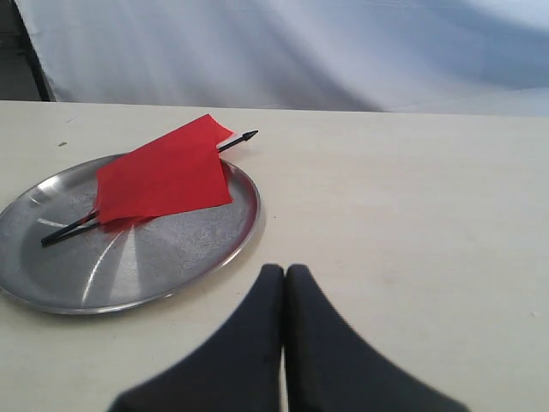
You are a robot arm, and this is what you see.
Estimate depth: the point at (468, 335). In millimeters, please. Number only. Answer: 324
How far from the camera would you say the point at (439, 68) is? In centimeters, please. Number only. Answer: 106.4
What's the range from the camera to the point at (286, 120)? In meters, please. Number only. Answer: 0.671
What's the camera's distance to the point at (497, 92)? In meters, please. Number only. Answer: 1.074
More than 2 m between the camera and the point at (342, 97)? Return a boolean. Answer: False
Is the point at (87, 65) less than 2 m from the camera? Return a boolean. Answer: True
